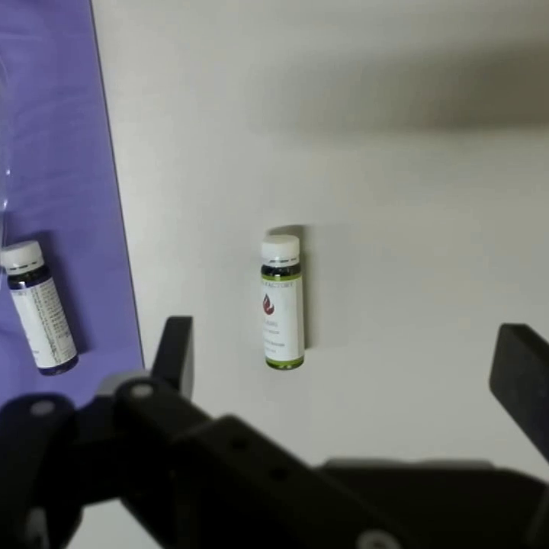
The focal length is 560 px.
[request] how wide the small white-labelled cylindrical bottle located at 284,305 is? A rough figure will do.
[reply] 1 inch
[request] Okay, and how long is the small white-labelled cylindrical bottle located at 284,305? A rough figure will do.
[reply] 3 inches
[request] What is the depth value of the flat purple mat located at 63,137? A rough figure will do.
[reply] 12 inches
